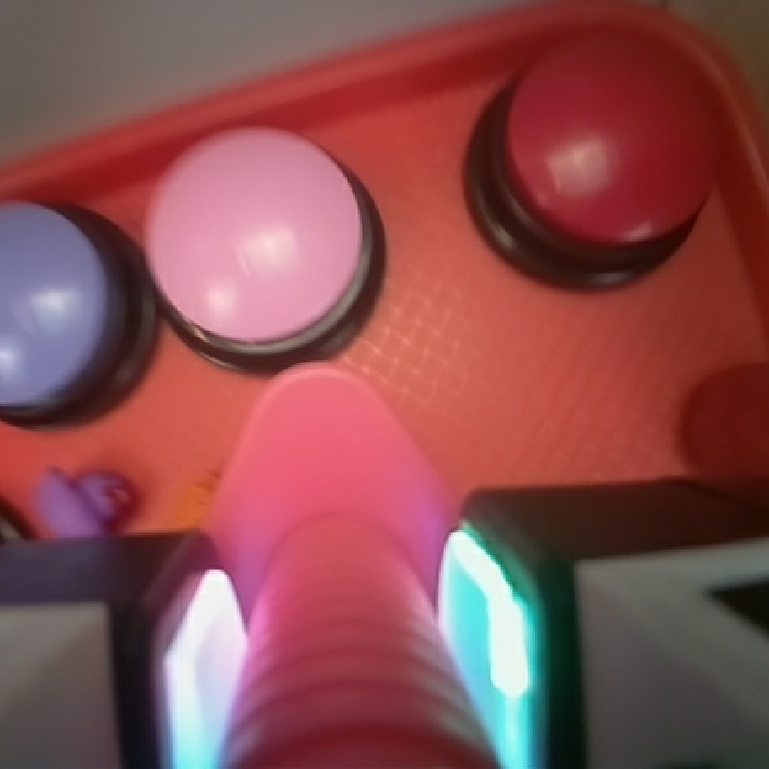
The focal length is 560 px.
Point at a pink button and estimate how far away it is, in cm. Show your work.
Location: (254, 239)
Opposite edges: (228, 339), (280, 130)
Size in the image = sqrt((280 - 228)^2 + (339 - 130)^2) = 215 px
Physical size: about 7.4 cm
Distance = focal length * physical size / size in the image = 560 * 7.4 / 215 = 19.3 cm
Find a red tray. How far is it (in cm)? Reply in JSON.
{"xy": [524, 381], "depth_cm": 20.8}
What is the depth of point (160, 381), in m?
0.214
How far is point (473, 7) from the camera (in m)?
0.219
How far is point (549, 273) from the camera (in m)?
0.203
